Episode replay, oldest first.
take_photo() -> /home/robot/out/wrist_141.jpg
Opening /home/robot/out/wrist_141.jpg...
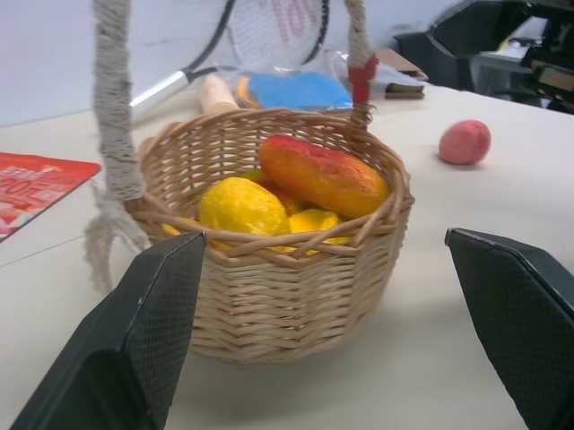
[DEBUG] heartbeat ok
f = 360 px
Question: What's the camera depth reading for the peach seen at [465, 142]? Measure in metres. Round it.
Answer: Roughly 0.46 m.

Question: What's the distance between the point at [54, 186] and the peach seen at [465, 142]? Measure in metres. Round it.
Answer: Roughly 0.53 m.

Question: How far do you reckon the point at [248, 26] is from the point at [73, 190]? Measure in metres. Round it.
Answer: Roughly 0.53 m.

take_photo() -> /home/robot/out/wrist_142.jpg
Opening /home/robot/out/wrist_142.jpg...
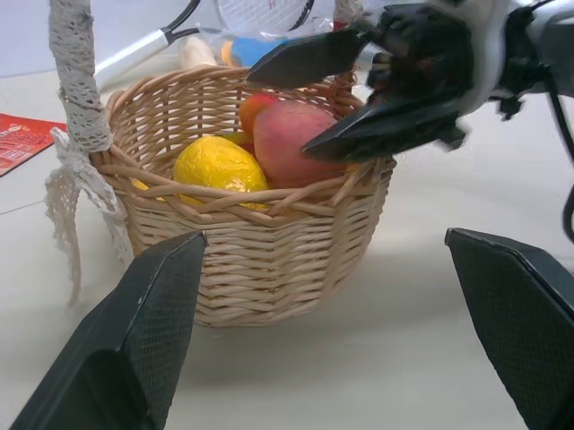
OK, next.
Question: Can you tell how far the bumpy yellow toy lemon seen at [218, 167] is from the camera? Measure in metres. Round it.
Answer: Roughly 0.22 m.

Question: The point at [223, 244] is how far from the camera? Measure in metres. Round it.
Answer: Roughly 0.18 m.

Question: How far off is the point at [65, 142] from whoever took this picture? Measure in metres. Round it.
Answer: Roughly 0.19 m.

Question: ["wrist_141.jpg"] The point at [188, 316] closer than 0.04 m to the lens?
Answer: No.

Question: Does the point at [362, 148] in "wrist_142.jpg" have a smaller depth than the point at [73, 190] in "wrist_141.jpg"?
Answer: Yes.

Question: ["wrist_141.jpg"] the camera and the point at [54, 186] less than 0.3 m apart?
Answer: No.

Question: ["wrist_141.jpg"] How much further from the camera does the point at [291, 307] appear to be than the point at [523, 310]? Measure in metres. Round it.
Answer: Roughly 0.13 m.

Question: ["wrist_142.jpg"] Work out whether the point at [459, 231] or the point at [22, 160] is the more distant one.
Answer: The point at [22, 160].

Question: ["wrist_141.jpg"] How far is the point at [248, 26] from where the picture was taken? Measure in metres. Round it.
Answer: Roughly 0.76 m.

